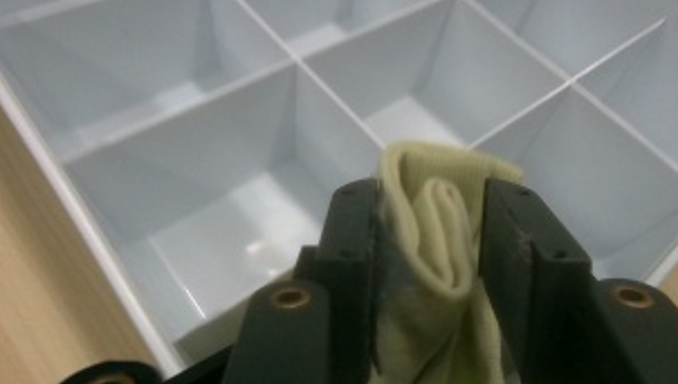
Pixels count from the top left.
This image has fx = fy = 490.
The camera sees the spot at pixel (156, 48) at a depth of 20 cm.
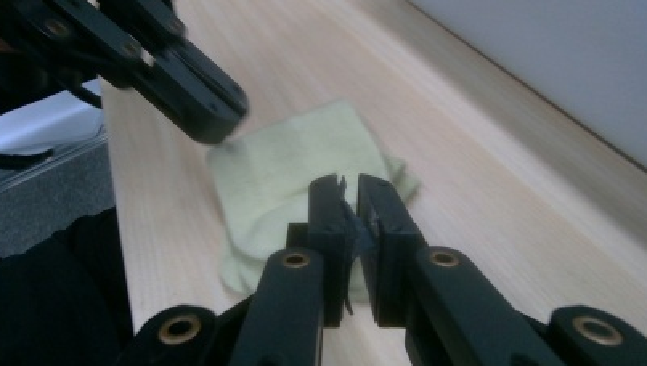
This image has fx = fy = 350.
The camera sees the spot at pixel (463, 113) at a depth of 20 cm.
